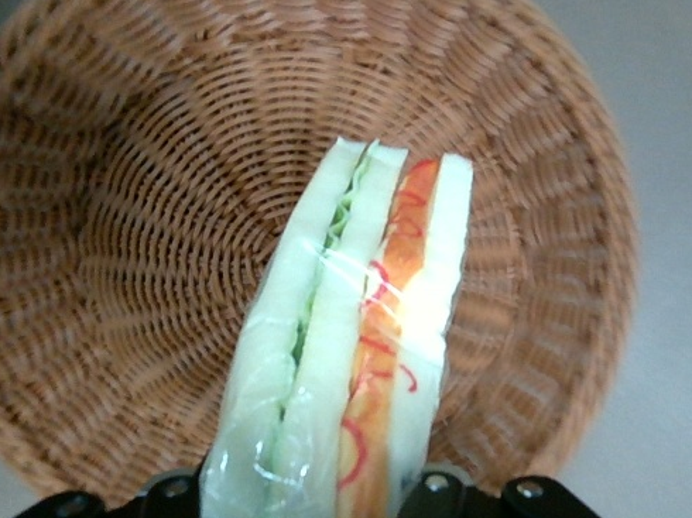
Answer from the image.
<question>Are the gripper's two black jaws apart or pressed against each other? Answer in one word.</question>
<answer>Apart</answer>
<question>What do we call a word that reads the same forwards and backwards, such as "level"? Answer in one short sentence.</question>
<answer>It is called a palindrome.</answer>
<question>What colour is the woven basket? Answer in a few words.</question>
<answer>Reddish brown</answer>
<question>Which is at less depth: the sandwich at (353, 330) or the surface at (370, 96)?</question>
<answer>sandwich at (353, 330)</answer>
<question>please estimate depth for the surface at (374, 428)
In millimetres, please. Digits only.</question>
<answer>118</answer>
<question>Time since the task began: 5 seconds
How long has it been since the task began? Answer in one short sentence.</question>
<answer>It has been 5 seconds since the task began.</answer>
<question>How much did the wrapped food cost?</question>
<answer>I can't tell its price from the photo.</answer>
